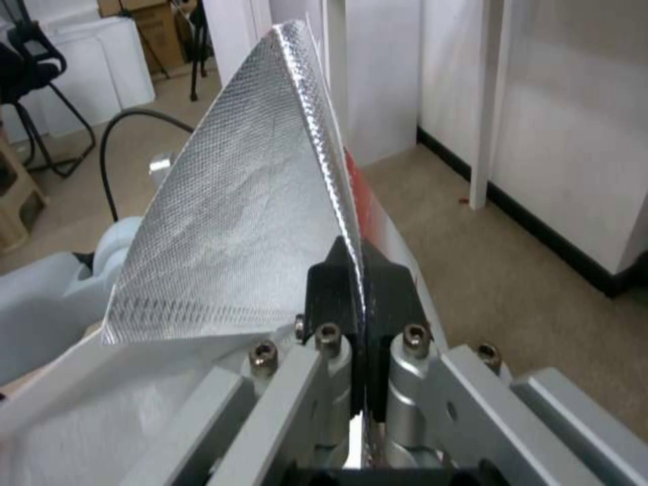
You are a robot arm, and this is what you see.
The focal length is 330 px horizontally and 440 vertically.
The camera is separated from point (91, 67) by 2258 mm.
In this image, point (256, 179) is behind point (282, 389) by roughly 88 mm.
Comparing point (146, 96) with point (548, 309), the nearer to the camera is point (548, 309).
